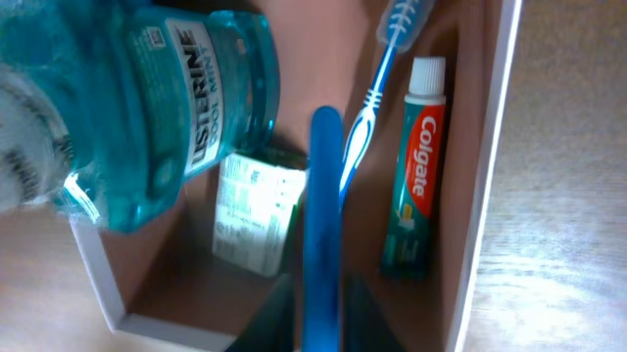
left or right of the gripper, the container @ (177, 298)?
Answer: Left
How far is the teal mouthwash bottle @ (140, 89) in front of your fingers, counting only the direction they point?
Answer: ~2.2 centimeters
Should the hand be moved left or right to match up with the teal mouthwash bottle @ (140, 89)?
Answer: Left
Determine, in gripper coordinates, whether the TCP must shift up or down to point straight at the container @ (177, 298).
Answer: Down
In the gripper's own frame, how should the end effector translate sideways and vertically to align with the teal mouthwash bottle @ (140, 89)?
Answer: Left by 5.0 centimeters, up by 5.6 centimeters
